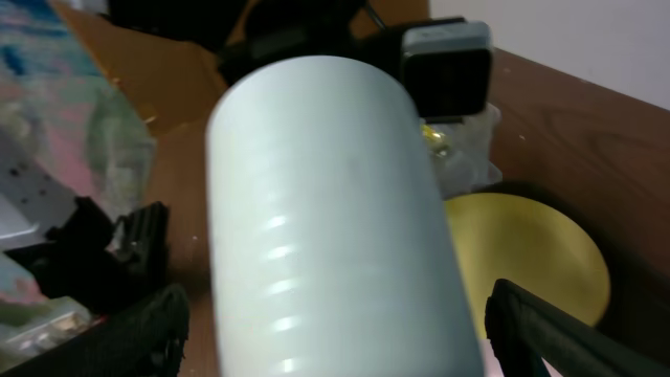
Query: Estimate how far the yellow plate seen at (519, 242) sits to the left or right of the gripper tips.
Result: right 196 mm
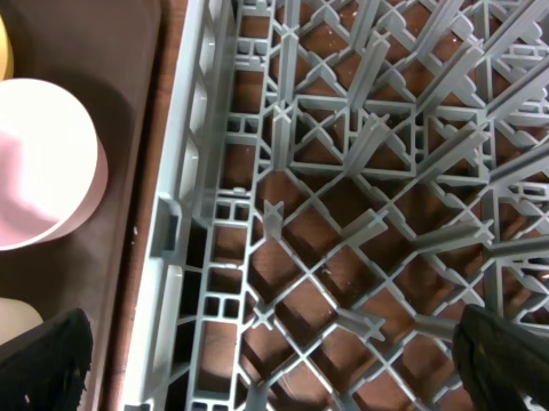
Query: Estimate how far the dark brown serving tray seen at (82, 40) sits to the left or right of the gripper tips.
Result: left 159 mm
